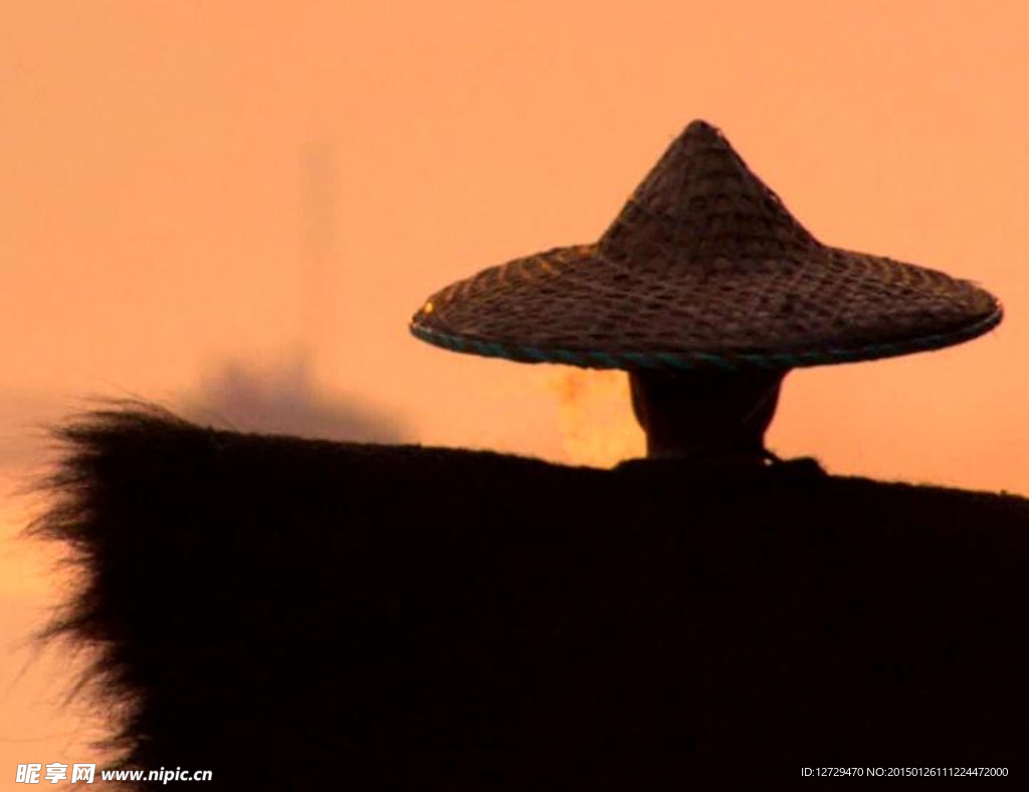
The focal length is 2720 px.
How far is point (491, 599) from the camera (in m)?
2.581
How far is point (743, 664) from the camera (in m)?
2.541
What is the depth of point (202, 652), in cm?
261.8
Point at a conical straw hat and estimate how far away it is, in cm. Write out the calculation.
Pixel: (702, 286)
Endpoints: (415, 315), (995, 299)
Apparent size = sqrt((995 - 415)^2 + (315 - 299)^2) = 580 px
Real size: about 56.0 cm
Depth = focal length * real size / apparent size = 2720 * 56.0 / 580 = 262.6 cm
